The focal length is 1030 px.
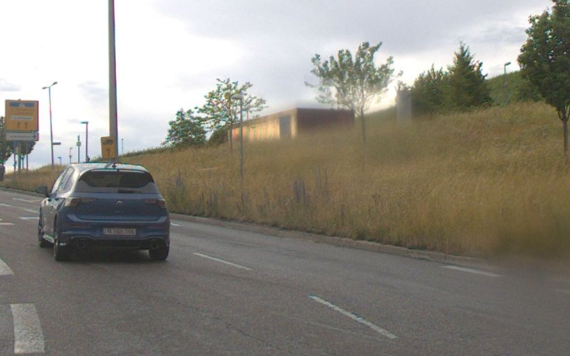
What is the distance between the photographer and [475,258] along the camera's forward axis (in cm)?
1685

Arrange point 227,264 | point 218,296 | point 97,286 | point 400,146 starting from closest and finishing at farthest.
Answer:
point 218,296 < point 97,286 < point 227,264 < point 400,146

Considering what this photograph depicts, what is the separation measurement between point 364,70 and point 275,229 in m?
19.3

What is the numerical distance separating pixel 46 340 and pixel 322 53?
35900mm

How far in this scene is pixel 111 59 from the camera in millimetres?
44689

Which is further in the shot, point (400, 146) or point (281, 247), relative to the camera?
point (400, 146)

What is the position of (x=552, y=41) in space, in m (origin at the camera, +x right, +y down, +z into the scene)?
(8.55, -4.16, 33.17)

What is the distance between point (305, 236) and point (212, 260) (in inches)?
261

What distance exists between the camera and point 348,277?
46.3 feet

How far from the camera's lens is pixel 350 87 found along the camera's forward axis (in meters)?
44.2

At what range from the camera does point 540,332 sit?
31.3 feet

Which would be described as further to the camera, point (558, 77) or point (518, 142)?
point (518, 142)

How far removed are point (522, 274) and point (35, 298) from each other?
23.6 ft

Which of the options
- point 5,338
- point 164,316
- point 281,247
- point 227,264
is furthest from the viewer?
point 281,247

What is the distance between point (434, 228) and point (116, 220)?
21.6ft

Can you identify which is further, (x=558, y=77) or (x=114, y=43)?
(x=114, y=43)

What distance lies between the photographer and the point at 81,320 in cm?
1003

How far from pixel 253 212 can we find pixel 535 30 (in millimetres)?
12479

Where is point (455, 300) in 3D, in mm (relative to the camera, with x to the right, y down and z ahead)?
(1930, 1326, 11802)

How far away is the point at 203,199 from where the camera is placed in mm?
30234

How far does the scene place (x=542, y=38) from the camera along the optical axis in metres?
33.5

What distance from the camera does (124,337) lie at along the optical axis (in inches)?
350

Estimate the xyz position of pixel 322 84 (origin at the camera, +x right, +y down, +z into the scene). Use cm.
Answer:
(161, -385, 4458)
